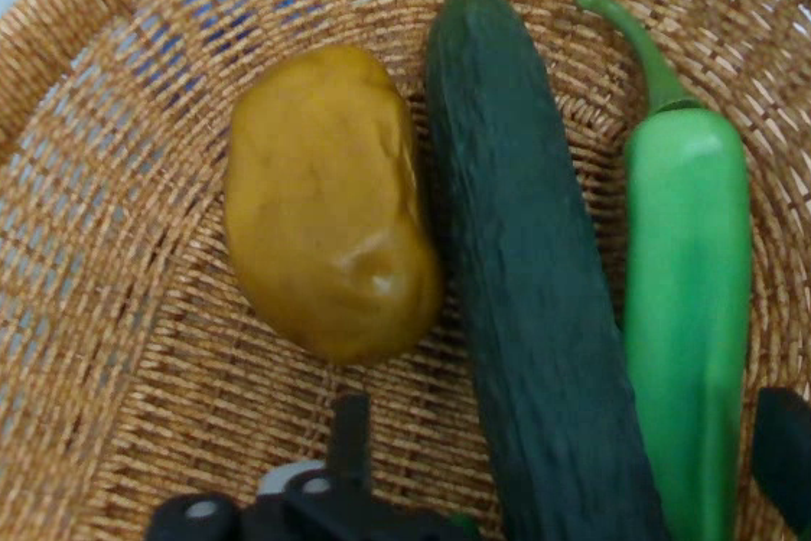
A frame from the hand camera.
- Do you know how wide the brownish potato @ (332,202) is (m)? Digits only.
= 0.054
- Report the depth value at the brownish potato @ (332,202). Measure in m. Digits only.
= 0.237
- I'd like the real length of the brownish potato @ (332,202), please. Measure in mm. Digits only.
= 92
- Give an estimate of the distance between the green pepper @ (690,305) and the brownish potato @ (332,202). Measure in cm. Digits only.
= 9.8
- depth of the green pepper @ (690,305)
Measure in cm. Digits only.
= 22.4
